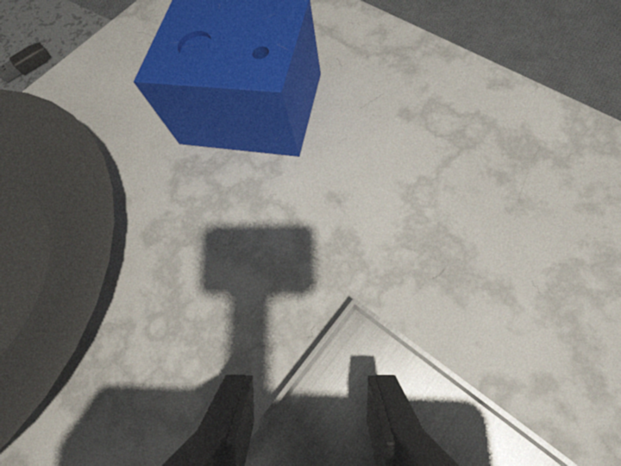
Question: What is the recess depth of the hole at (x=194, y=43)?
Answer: 0.003 meters

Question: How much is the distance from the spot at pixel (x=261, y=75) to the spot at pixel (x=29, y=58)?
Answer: 0.197 meters

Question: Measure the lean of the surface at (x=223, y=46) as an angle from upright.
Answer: 90 deg

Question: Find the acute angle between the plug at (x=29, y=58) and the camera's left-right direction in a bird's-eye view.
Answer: 37 deg

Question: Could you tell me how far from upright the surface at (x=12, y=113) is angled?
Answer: 64 deg

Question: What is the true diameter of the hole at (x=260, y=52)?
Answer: 0.008 meters

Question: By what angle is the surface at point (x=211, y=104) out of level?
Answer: 90 deg

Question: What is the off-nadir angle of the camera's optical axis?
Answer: 24 deg

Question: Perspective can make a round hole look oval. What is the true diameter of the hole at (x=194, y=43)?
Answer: 0.017 meters

